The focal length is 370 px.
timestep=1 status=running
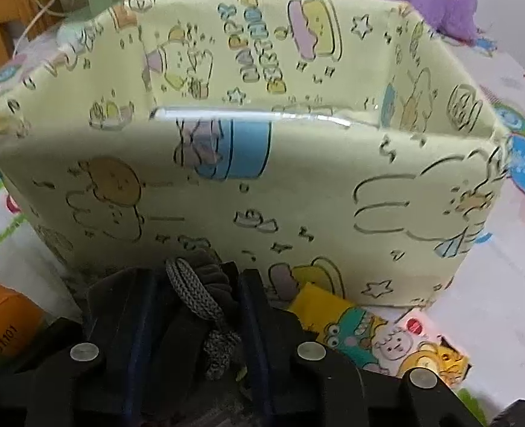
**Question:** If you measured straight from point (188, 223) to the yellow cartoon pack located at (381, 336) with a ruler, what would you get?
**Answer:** 8.3 cm.

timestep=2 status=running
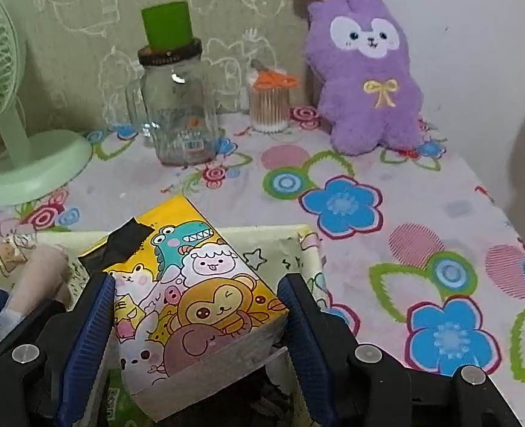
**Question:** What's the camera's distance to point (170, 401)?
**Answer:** 10.1 cm.

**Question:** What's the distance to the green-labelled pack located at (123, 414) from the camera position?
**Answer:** 17.7 cm.

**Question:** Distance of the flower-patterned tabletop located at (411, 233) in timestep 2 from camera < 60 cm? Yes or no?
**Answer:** Yes.

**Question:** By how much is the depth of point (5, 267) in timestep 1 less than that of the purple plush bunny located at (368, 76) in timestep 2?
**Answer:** 21.3 cm.

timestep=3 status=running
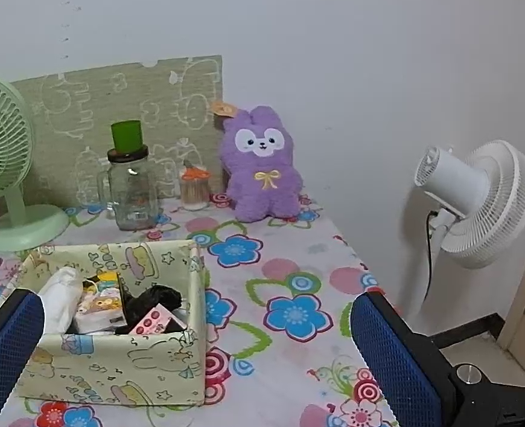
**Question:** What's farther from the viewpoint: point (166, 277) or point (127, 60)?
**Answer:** Point (127, 60).

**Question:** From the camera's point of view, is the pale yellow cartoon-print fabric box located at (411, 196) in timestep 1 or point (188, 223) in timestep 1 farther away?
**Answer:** Point (188, 223) in timestep 1.

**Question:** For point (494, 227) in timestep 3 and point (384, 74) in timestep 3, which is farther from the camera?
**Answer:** Point (384, 74) in timestep 3.

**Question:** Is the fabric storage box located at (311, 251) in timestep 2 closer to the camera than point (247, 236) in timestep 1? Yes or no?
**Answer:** No.

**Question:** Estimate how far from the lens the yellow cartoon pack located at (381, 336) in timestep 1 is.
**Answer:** 12.8 cm.

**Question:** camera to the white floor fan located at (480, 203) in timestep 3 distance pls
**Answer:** 69.2 cm.

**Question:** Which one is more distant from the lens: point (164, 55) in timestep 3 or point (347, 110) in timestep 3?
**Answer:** Point (347, 110) in timestep 3.

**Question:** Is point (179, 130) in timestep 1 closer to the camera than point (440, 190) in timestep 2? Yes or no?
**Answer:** Yes.

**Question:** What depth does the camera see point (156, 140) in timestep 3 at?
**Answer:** 71.1 cm.

